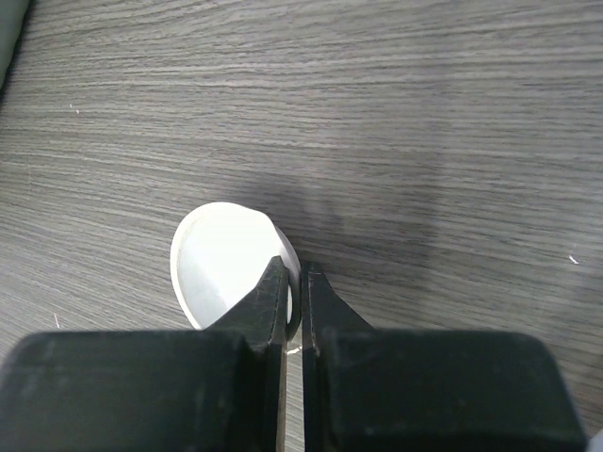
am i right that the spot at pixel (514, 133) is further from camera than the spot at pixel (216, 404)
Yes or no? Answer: yes
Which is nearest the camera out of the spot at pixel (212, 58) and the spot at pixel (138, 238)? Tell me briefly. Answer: Going with the spot at pixel (212, 58).
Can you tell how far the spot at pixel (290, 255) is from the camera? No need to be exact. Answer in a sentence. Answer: It's about 133mm away.
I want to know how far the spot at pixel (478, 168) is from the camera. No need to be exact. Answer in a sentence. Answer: Its depth is about 119mm.
